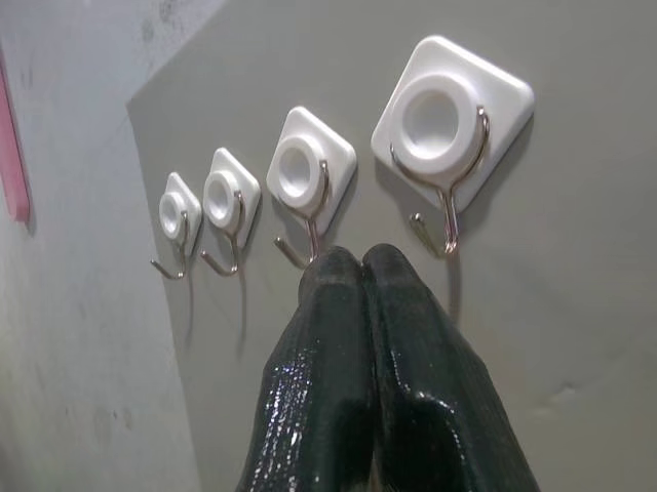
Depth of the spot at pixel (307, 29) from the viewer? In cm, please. about 16.1 centimeters
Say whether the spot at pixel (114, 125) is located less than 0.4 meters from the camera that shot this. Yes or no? yes
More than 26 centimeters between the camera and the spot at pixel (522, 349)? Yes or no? no
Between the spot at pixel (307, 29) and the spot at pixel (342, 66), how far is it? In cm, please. about 2.6 centimeters
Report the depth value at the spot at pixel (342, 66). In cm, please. about 15.0 centimeters
